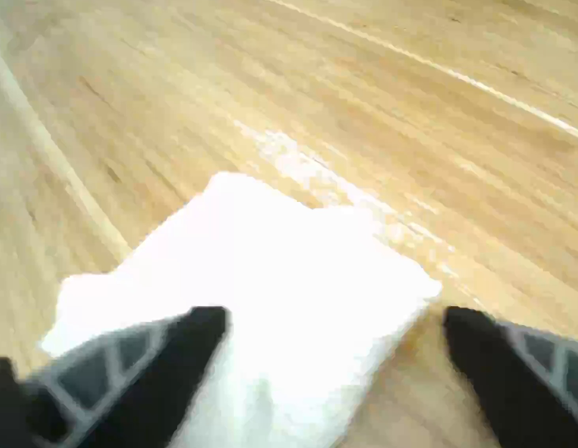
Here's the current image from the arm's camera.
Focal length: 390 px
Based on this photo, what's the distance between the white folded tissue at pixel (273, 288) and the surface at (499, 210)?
About 9.7cm, straight-line.
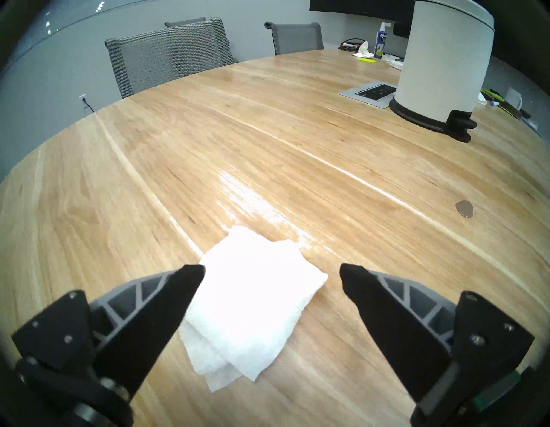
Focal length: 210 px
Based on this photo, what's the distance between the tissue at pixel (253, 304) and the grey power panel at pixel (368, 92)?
About 57.6cm, straight-line.
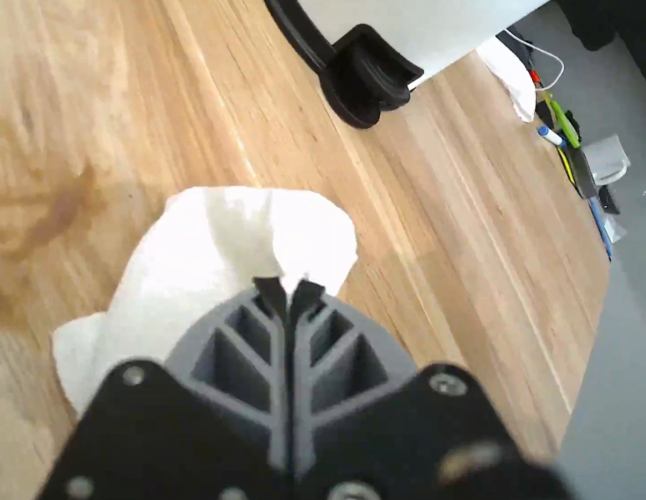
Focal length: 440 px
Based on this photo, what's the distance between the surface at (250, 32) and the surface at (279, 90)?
About 4.4cm, straight-line.
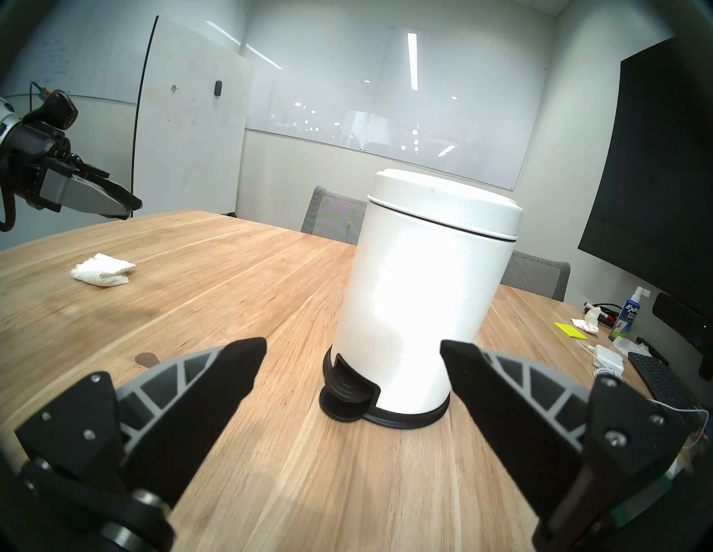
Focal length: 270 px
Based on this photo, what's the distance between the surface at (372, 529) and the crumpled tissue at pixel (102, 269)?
About 54.7cm, straight-line.
